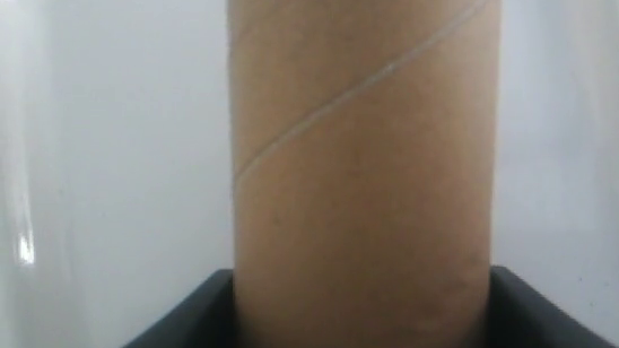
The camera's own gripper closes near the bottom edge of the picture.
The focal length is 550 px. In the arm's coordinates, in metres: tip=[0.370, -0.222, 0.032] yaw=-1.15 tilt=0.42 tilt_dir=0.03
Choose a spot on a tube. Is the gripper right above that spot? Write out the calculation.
Tube: at (362, 165)
Spot straight below the gripper: (367, 333)
Error right in the image: about -0.007 m
Error up in the image: about 0.034 m
Image right, in the arm's axes = (cos(yaw), sin(yaw)) = (cos(-1.15), sin(-1.15)) = (0.408, -0.913)
Image up, in the arm's axes = (-sin(yaw), cos(yaw)) = (0.913, 0.408)
Move = error right * image right + error up * image up = -0.007 * (0.408, -0.913) + 0.034 * (0.913, 0.408) = (0.028, 0.020) m
New position = tip + move = (0.370, -0.222) + (0.028, 0.020) = (0.398, -0.202) m
Length of the move = sqrt(0.028^2 + 0.020^2) = 0.034 m
Lined up (within 0.02 m)? 0.034 >= 0.02, so no
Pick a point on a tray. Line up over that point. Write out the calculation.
Tray: at (114, 165)
Spot straight below the gripper: (367, 333)
Error right in the image: about -0.063 m
Error up in the image: about 0.039 m
Image right, in the arm's axes = (cos(yaw), sin(yaw)) = (cos(-1.15), sin(-1.15)) = (0.408, -0.913)
Image up, in the arm's axes = (-sin(yaw), cos(yaw)) = (0.913, 0.408)
Move = error right * image right + error up * image up = -0.063 * (0.408, -0.913) + 0.039 * (0.913, 0.408) = (0.010, 0.073) m
New position = tip + move = (0.370, -0.222) + (0.010, 0.073) = (0.380, -0.149) m
Length of the move = sqrt(0.010^2 + 0.073^2) = 0.074 m
Lined up to begin with (within 0.02 m)? 0.074 >= 0.02, so no
